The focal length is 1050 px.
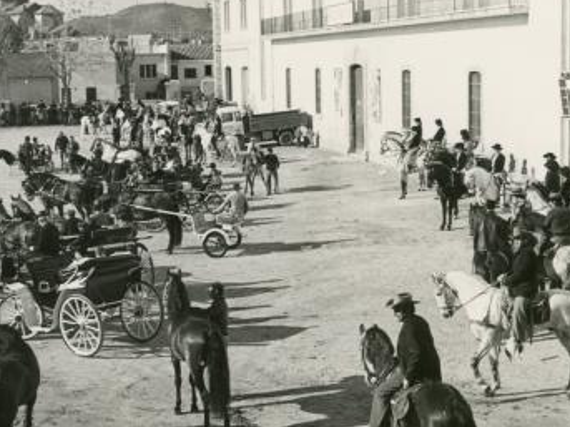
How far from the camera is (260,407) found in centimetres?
1042

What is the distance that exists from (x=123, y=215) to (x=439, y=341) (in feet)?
27.9

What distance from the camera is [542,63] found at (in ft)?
65.9

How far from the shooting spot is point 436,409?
7.91 meters

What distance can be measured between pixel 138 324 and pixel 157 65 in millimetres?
59753

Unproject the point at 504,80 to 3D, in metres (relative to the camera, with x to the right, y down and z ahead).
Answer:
(4.56, -2.76, 21.58)

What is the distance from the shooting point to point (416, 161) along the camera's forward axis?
22813 mm

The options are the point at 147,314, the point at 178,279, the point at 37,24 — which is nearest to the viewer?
the point at 178,279

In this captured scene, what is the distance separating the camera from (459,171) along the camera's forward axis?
1880 cm

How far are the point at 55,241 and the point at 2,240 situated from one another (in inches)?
111

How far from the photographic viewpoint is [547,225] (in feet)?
44.7

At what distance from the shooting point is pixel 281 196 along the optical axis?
79.1 feet

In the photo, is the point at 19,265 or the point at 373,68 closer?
the point at 19,265

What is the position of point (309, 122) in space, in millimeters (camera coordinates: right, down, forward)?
(859, -3147, 35923)

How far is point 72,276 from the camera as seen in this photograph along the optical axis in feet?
40.8

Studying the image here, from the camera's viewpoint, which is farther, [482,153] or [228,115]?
[228,115]

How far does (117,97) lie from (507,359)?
2113 inches

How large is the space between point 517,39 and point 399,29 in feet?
20.4

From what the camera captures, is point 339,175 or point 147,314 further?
point 339,175

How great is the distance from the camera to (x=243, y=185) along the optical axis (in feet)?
87.6

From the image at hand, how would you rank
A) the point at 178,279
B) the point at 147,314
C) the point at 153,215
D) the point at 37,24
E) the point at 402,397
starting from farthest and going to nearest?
the point at 37,24, the point at 153,215, the point at 147,314, the point at 178,279, the point at 402,397

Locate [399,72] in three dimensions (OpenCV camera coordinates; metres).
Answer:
(2.98, -3.67, 27.00)

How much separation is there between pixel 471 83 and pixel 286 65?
54.2 ft
